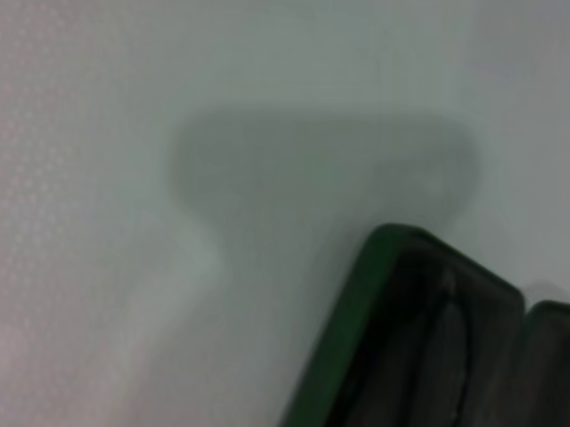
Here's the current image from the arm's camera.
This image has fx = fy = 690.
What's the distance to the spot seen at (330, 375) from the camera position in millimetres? about 216mm
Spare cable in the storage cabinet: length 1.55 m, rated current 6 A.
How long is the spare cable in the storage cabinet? The spare cable is 1.55 m long.
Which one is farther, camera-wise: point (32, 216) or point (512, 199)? point (512, 199)
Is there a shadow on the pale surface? Yes, there's a soft grey shadow on it.
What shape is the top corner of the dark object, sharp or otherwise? Rounded, not sharp
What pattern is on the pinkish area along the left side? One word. Dots
